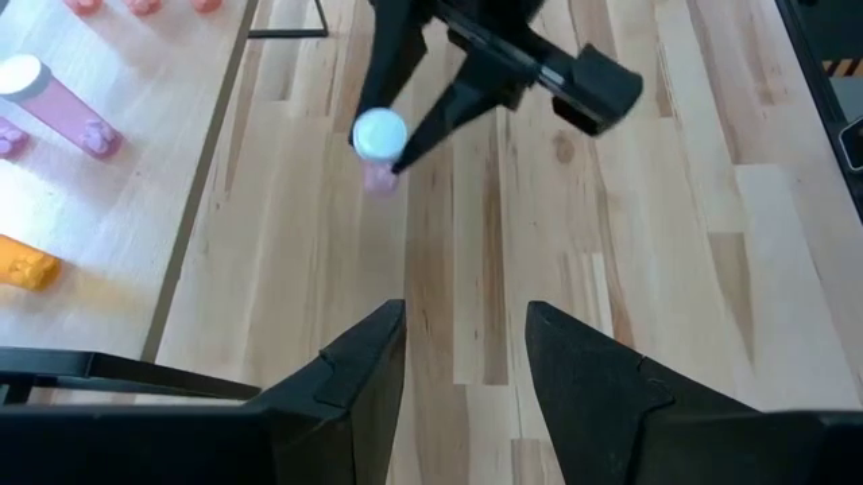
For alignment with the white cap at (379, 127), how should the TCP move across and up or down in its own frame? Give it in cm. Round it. The alignment correction needed for the white cap at (379, 127) in the end effector's frame is 4 centimeters to the left and 4 centimeters up.
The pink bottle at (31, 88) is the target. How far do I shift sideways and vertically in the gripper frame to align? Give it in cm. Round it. Move 23 centimeters to the left and 6 centimeters up.
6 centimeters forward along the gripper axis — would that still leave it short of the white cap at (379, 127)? yep
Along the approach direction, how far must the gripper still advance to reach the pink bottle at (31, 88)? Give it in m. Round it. Roughly 0.15 meters.
